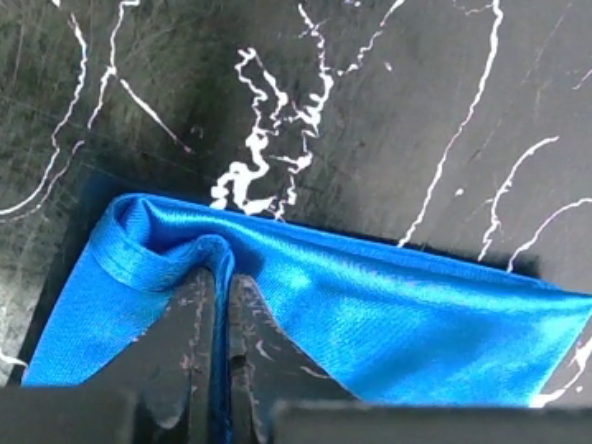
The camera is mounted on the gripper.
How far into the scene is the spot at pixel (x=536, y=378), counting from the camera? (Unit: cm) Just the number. 22.0
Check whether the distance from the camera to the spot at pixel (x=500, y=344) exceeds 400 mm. no
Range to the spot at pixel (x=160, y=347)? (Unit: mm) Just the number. 97
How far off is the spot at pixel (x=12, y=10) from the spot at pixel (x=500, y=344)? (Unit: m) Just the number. 0.167
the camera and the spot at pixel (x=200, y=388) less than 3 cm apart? no
